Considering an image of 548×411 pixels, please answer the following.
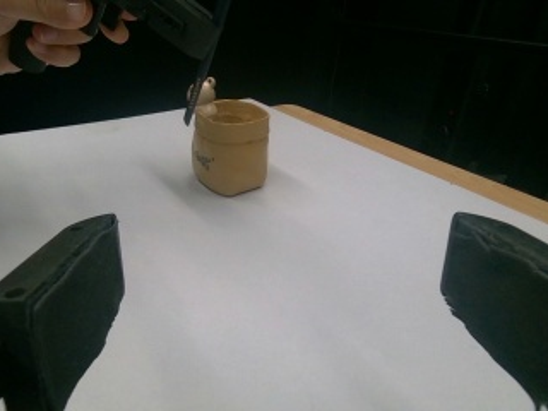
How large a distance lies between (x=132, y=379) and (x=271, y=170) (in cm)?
28.3

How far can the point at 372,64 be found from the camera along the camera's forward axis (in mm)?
1546

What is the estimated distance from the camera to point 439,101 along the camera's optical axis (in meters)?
1.553

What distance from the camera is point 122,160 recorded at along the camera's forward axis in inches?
16.89

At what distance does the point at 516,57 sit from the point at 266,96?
2.363 feet

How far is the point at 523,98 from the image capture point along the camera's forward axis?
1845mm

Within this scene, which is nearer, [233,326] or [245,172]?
[233,326]

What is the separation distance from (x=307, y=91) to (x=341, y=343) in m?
1.365

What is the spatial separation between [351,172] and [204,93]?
19.5 centimetres

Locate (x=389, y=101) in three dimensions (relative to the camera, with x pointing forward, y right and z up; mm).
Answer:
(1601, 482, 436)

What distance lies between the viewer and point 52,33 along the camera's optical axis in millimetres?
239

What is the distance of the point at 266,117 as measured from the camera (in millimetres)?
356

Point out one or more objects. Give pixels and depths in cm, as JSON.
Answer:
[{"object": "small tan cup", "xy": [230, 148], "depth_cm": 34.8}]

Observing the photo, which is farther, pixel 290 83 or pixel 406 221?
pixel 290 83

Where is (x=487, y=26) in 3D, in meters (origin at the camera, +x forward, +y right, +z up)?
(1.732, 0.953, 0.805)

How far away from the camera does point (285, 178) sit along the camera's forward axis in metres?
0.419

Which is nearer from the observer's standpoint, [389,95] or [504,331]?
[504,331]

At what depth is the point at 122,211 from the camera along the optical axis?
0.337 m
